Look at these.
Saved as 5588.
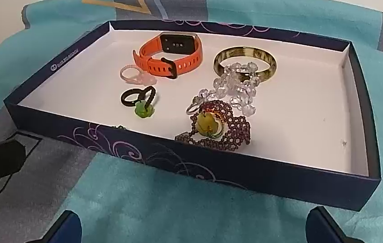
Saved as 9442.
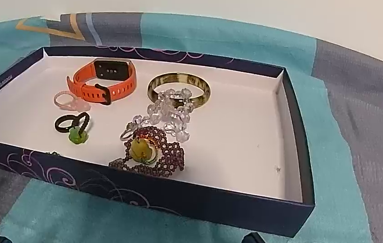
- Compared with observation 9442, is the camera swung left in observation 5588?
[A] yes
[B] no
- A
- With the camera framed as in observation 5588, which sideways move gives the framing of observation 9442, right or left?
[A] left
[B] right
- B
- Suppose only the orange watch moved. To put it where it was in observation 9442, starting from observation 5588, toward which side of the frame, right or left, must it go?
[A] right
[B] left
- B
